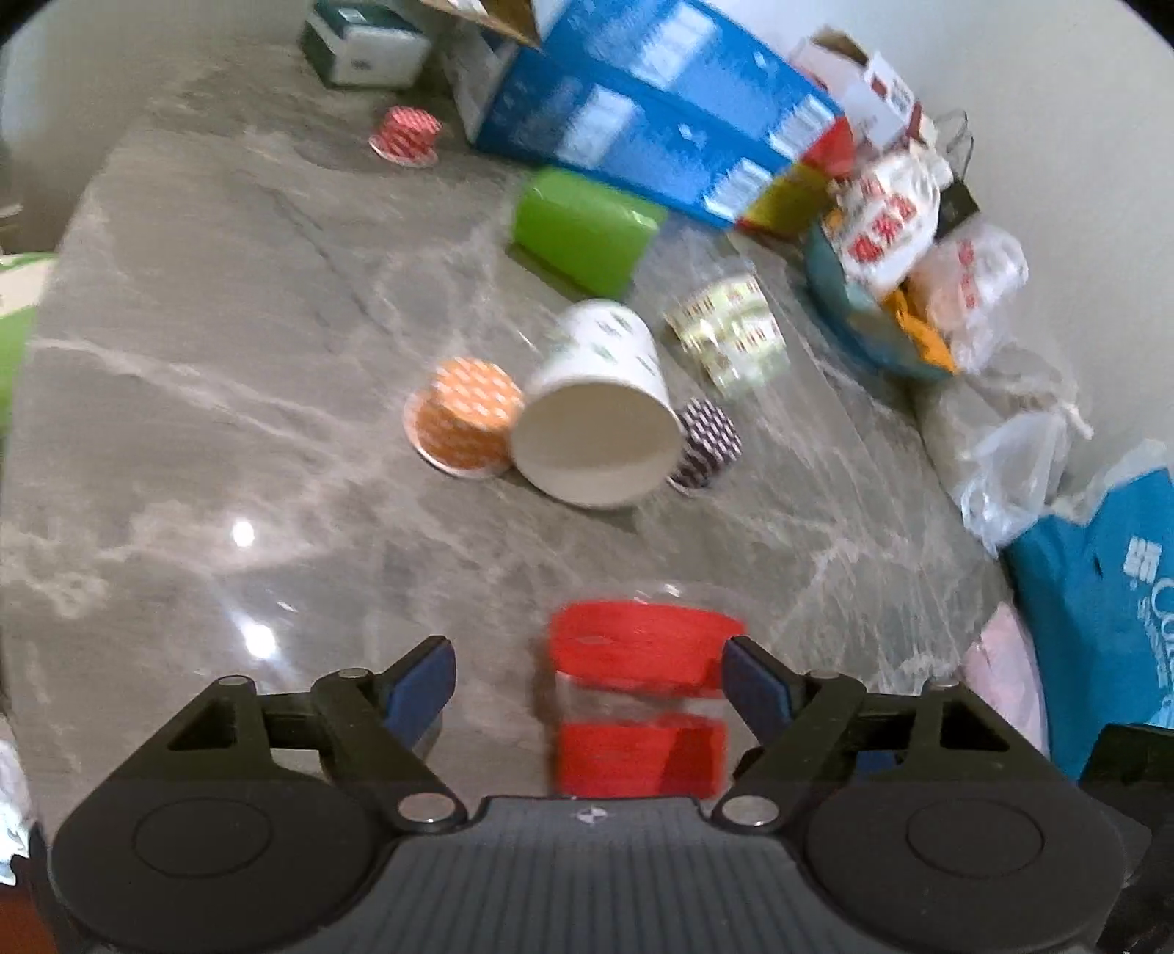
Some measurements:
Prompt: Would the red cup at 406,134 survive a crop that discards the left half of the image?
Response: no

Prompt: If this photo were turned upside down, which would then appear lower in it: the red cup at 406,134 or the patterned cup at 612,355?
Response: the red cup

Prompt: Sweeping your gaze up the frame from its lower edge, which would you notice first, the dark checked cup at 706,445 or the red cup at 406,134?
Response: the dark checked cup

Prompt: Which of the white paper cup at 599,412 or the green cup at 584,228 has the larger y coordinate if y increases downward in the image?
Response: the white paper cup

